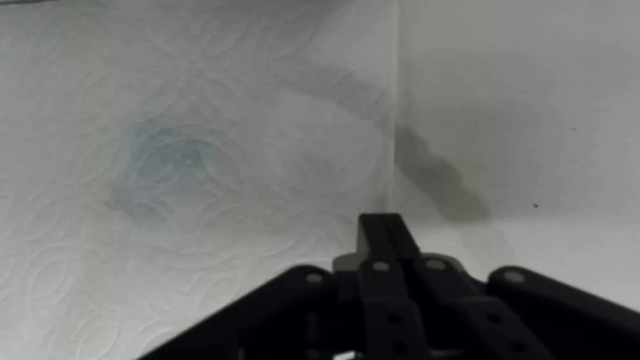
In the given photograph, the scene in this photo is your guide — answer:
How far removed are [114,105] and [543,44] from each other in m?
0.173

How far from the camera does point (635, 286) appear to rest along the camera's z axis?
177 mm

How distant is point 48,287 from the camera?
20.6cm

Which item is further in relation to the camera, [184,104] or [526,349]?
[184,104]

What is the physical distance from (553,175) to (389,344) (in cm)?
12.1

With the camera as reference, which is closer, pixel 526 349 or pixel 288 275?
pixel 526 349

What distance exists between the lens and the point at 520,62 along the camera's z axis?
18.2 cm

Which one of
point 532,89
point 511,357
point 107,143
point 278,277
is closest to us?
point 511,357

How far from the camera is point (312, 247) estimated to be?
191 millimetres

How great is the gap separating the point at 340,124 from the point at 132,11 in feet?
0.335

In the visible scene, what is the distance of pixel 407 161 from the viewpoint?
0.187m

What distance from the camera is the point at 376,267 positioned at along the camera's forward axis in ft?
0.416

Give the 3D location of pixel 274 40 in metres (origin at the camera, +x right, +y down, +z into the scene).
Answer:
(-0.019, -0.056, 0.193)

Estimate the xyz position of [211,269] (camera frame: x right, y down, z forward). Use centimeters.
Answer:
(-4.6, 3.8, 19.6)

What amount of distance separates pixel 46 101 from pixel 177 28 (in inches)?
2.72

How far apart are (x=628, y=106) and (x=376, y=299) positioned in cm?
13.2

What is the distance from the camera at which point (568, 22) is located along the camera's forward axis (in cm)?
18.0

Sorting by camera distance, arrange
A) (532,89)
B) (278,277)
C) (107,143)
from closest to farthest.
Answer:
(278,277) → (532,89) → (107,143)

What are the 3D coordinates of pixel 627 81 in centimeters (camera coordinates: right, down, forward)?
(10.9, -3.5, 17.7)

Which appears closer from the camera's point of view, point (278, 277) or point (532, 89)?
point (278, 277)

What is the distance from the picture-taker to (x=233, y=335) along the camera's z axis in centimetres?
9.6

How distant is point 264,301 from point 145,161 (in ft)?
0.383

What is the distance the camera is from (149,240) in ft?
0.656
